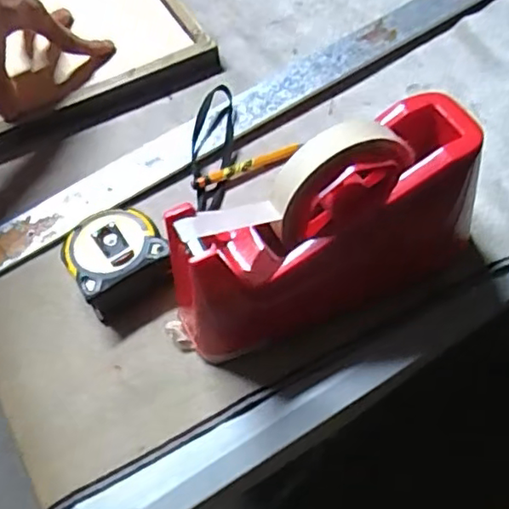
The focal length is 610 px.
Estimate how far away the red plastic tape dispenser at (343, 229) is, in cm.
37.9
